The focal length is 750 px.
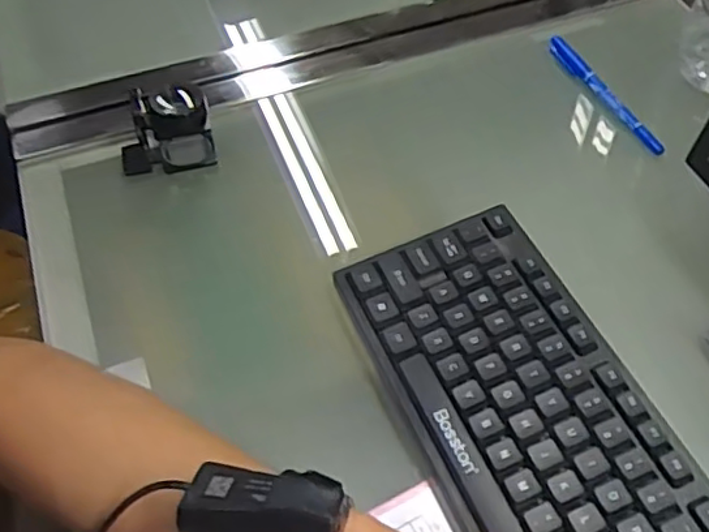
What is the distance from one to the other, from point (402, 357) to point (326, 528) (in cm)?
14.8

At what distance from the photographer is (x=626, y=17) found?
647 millimetres

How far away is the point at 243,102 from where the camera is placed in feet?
1.961

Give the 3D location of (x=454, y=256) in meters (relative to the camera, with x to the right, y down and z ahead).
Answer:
(0.063, -0.006, 0.476)

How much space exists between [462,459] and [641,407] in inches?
4.11

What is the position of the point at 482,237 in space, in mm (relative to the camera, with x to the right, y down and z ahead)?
(83, -18, 483)

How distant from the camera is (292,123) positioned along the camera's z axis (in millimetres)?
611

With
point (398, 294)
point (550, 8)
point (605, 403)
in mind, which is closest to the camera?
point (605, 403)

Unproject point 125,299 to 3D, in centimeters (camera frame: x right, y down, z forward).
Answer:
(-18.7, 2.7, 61.4)

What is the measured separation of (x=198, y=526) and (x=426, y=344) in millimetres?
174

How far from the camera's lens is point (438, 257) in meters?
0.477

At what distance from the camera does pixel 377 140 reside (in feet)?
2.088

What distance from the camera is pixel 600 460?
1.294ft

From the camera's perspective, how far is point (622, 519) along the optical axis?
0.377 m

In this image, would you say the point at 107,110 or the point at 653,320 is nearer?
the point at 107,110

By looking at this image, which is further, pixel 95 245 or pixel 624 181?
pixel 624 181

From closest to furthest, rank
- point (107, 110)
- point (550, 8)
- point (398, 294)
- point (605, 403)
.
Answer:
1. point (605, 403)
2. point (398, 294)
3. point (107, 110)
4. point (550, 8)

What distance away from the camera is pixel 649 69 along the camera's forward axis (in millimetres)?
657

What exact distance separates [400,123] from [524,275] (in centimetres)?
22.4

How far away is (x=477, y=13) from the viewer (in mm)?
660

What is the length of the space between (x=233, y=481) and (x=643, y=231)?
50.1cm

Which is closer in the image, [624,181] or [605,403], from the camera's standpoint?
[605,403]

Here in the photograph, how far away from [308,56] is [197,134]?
0.423ft
